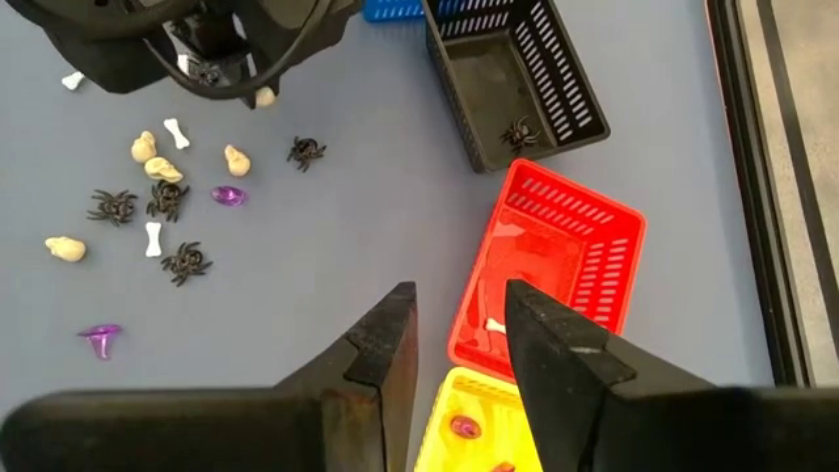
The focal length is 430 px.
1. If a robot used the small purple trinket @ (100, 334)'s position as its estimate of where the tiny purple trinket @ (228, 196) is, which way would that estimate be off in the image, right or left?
Left.
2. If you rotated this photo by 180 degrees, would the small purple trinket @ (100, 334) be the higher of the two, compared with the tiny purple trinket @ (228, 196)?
Yes.
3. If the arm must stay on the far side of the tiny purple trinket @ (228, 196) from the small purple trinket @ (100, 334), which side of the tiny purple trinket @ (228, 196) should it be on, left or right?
Right.
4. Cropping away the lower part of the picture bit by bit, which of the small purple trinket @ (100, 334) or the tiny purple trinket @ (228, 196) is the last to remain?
The tiny purple trinket.
